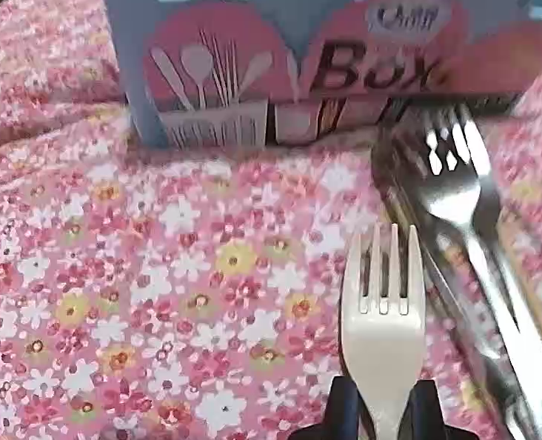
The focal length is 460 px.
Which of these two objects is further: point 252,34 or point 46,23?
point 46,23

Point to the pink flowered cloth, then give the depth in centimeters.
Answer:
(58, 304), 14.7 centimeters

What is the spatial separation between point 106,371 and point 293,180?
95 mm

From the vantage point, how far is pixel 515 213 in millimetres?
162

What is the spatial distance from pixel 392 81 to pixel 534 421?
134mm

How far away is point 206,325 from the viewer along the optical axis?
140 mm

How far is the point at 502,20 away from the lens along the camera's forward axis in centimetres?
14.4

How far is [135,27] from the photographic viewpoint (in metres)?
0.138

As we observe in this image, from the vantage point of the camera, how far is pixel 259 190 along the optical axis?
0.170 meters

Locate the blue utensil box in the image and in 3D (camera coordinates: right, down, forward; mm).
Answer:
(318, 5), at (11, -68, 133)

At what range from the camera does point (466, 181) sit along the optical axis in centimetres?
16.1

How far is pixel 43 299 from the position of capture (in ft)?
0.488

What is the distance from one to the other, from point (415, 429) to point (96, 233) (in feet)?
0.424

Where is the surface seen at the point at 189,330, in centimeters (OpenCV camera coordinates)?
(-2.6, 3.3, 13.9)

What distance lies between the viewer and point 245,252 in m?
0.155

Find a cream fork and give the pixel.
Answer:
[383,304]

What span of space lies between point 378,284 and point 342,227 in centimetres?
3.0

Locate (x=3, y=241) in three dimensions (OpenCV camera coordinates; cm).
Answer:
(-11.1, 0.5, 16.4)

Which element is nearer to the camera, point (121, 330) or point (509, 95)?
point (121, 330)
